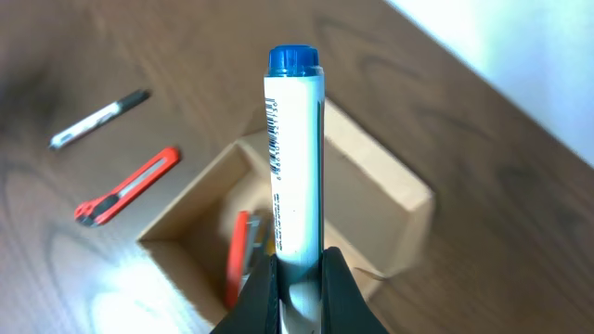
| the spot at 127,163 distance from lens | 40 centimetres |
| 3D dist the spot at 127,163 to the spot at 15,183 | 15 centimetres |
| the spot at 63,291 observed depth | 37 centimetres |
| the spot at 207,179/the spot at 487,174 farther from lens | the spot at 487,174 |
